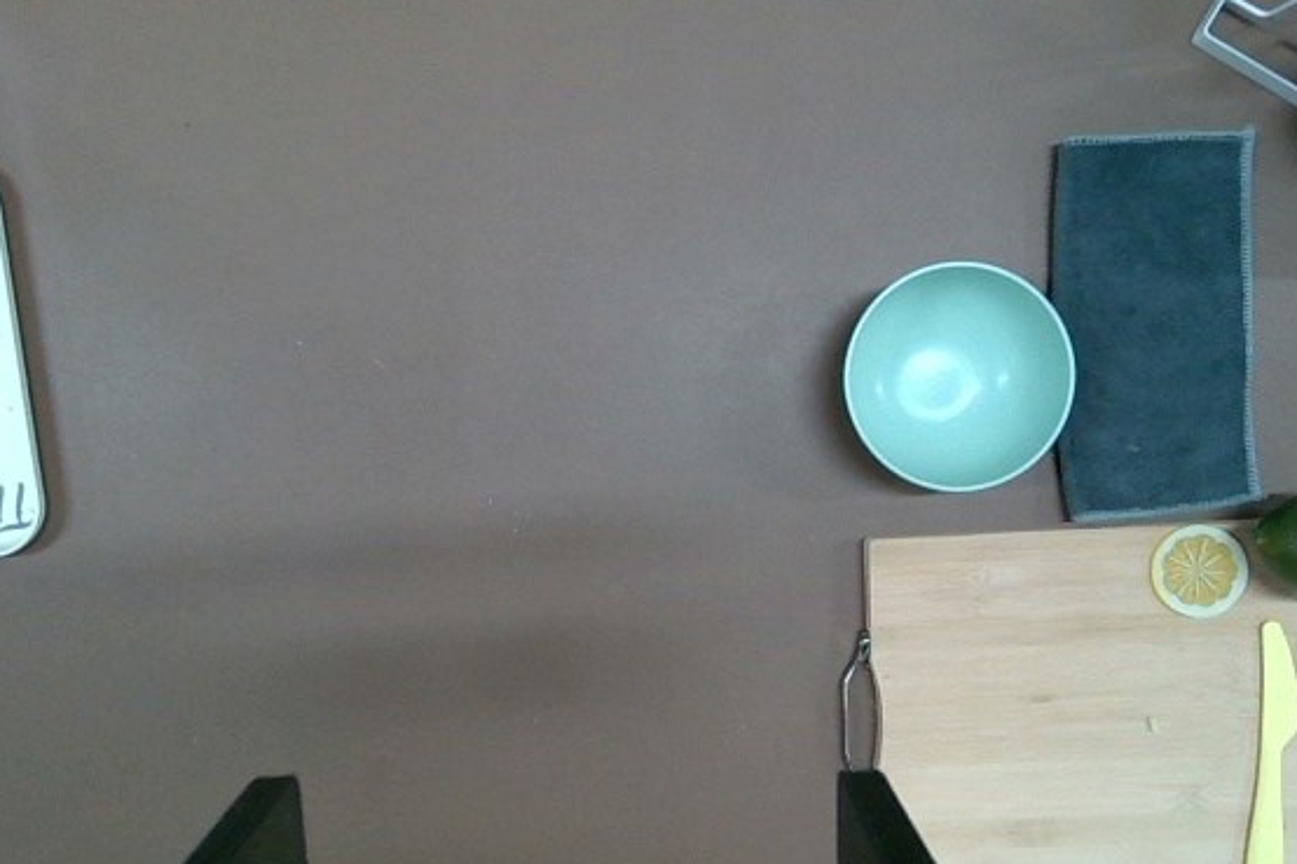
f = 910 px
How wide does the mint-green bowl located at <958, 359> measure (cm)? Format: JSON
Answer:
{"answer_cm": 13.0}
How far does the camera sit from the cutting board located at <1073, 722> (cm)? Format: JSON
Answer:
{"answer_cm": 56.6}
